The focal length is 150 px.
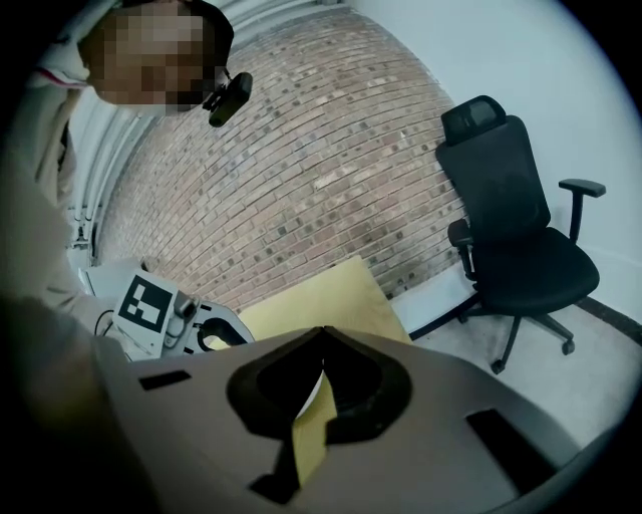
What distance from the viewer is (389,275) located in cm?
78.4

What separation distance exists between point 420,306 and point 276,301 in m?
0.786

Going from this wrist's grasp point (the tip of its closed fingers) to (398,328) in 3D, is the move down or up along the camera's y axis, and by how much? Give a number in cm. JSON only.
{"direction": "down", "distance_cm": 4.8}

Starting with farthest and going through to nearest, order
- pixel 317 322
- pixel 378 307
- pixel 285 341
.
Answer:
pixel 317 322 → pixel 378 307 → pixel 285 341

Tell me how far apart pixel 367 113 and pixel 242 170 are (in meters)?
0.735

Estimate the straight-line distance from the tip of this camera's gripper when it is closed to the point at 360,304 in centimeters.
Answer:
18.7

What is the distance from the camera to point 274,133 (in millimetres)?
663

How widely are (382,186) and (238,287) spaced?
1.007m

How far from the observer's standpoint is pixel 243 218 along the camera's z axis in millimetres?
768

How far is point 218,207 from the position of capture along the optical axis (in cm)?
76.2

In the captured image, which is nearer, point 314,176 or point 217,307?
point 217,307

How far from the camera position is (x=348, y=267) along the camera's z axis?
502 millimetres

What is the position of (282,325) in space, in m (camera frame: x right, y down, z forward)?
(-0.098, 0.184, 0.340)

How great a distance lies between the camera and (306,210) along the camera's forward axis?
29.23 inches

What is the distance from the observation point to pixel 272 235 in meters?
0.779

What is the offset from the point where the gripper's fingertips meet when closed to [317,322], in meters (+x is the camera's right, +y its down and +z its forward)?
(-0.003, 0.091, 0.177)

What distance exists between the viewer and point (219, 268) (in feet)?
2.756

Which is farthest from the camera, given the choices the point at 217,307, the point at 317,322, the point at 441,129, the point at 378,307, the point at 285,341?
the point at 441,129

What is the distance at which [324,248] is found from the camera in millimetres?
776

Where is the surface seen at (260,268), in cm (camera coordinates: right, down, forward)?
(-35.5, 10.3, 82.2)

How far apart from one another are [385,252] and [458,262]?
49.7 cm

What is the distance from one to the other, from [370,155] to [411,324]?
95.7cm

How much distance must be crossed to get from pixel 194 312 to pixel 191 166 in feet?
3.510

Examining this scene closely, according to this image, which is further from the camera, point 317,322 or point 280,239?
point 280,239

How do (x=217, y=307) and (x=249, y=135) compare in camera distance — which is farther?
(x=249, y=135)

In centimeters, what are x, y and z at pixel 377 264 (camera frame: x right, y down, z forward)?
(29.2, 7.5, 77.5)

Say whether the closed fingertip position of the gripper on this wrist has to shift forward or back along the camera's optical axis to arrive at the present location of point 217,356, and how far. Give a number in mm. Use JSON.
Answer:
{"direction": "back", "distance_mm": 50}
